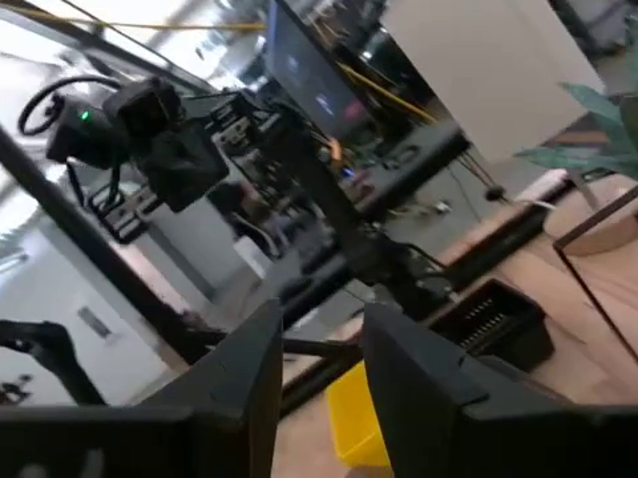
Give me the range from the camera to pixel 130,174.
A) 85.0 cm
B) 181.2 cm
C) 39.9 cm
C
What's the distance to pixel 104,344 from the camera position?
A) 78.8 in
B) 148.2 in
B
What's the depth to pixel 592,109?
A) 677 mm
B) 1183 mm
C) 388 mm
C
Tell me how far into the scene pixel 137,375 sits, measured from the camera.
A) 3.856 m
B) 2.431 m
A
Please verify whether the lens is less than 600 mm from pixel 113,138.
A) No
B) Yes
B
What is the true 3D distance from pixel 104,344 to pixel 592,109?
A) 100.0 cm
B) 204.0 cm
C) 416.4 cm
C
